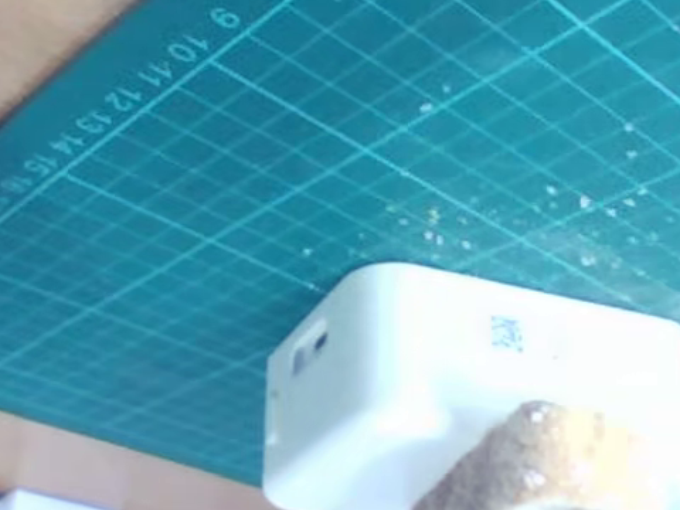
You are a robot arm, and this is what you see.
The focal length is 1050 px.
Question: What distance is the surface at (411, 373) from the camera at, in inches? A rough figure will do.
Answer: 14 inches

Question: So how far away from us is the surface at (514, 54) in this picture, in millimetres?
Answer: 280 millimetres

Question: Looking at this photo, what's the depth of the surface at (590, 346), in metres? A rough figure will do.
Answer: 0.39 metres

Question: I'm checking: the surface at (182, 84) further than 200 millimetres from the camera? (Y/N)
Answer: Y

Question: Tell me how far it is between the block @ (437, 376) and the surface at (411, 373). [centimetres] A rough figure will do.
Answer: 1 centimetre

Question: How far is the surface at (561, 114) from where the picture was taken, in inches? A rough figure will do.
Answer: 12 inches

